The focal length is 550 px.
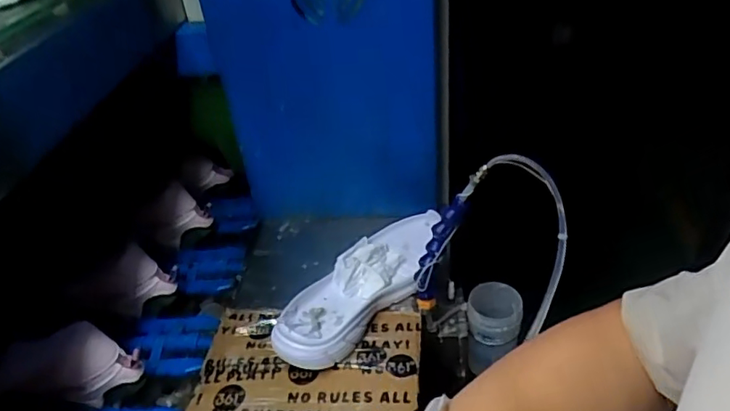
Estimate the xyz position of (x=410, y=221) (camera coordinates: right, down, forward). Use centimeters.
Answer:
(6.3, 2.3, 76.5)

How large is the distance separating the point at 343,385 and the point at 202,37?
47.3 centimetres

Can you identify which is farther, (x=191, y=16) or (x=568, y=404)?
(x=191, y=16)

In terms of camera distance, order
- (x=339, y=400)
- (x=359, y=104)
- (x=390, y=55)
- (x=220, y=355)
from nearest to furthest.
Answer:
(x=339, y=400) → (x=220, y=355) → (x=390, y=55) → (x=359, y=104)

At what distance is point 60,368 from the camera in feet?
2.039

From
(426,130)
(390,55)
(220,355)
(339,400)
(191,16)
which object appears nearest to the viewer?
(339,400)

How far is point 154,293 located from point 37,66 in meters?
0.334

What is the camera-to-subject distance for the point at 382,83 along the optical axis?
93.3 cm

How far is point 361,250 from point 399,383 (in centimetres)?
18.6

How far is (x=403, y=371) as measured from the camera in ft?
1.995

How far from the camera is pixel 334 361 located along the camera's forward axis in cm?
60.1

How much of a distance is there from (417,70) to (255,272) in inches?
17.03

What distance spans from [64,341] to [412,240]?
1.451 feet

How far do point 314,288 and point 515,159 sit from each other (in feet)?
0.935

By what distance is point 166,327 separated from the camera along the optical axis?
0.759 metres

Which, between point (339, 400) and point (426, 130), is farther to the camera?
point (426, 130)

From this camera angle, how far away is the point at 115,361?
633 mm

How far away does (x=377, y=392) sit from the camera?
1.931 ft

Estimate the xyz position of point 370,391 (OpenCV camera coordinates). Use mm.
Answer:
(6, 200, 590)

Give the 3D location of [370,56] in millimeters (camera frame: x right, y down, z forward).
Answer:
(8, -227, 838)

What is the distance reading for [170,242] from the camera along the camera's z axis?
0.883 m

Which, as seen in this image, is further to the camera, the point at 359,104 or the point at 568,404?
the point at 359,104

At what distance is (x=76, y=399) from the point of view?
625 mm
